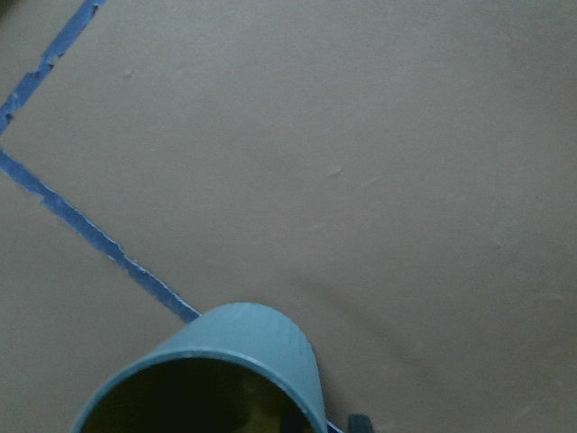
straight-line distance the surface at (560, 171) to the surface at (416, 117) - 7.9 cm
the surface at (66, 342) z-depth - 22.2 cm
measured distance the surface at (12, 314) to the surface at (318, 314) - 16.5 cm
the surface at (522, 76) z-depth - 21.9 cm
